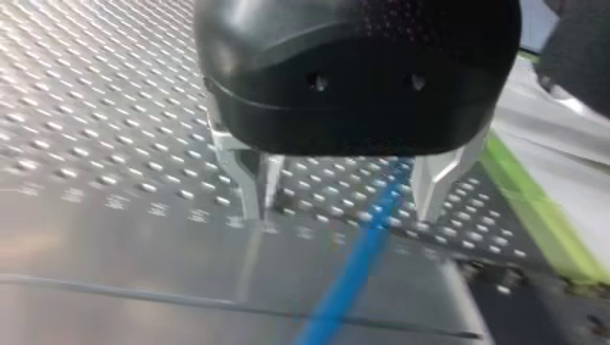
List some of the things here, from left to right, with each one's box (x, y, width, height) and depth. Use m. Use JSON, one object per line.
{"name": "blue cable", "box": [293, 161, 114, 184], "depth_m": 0.203}
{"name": "green strip", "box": [482, 134, 128, 148], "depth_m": 0.344}

